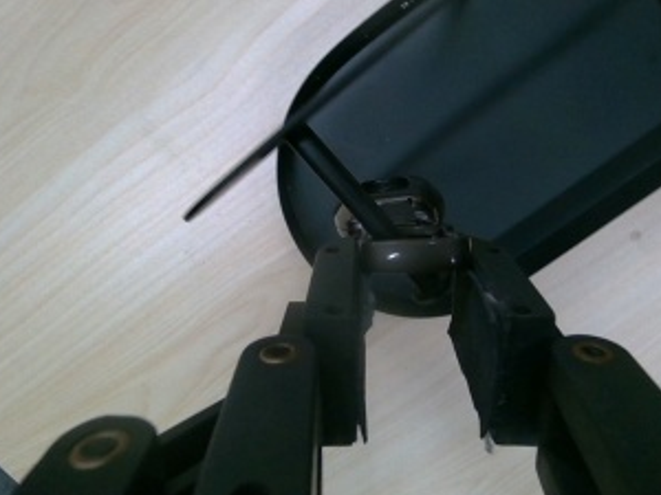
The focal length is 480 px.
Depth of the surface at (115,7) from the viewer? Its depth is about 25.3 cm.
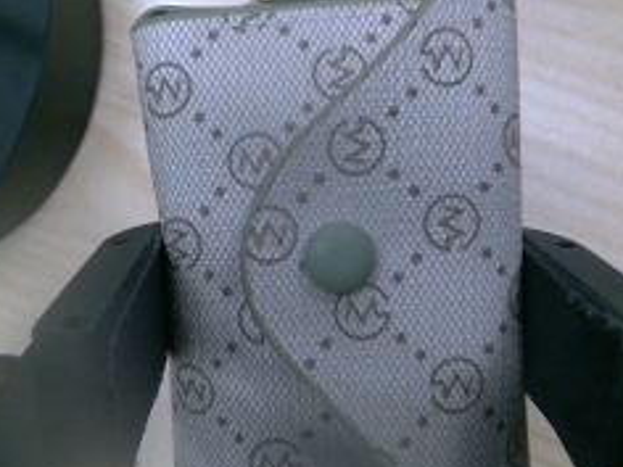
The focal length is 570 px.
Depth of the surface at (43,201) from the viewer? Its depth is about 17.5 cm.
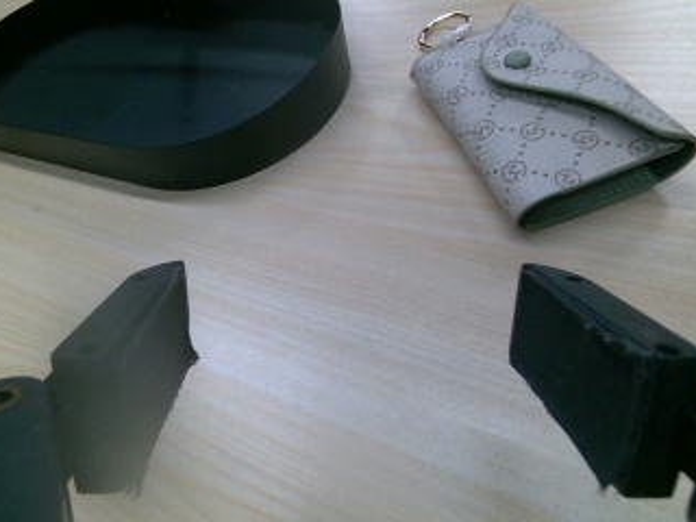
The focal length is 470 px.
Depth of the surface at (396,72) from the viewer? Its depth is about 25.1 cm.
